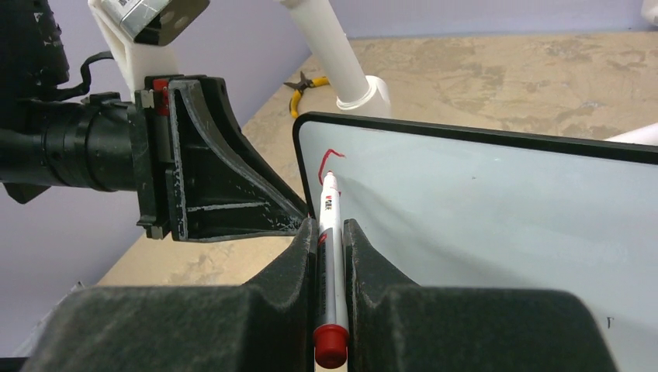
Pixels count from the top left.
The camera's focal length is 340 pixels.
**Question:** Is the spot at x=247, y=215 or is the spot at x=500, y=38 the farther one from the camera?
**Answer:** the spot at x=500, y=38

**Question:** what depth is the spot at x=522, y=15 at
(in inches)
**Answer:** 20.7 inches

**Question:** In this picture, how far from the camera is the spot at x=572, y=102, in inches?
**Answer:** 15.6 inches

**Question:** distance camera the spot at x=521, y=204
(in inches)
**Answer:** 6.0 inches

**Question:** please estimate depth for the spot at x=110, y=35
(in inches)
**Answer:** 6.7 inches

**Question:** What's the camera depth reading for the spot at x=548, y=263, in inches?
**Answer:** 6.2 inches

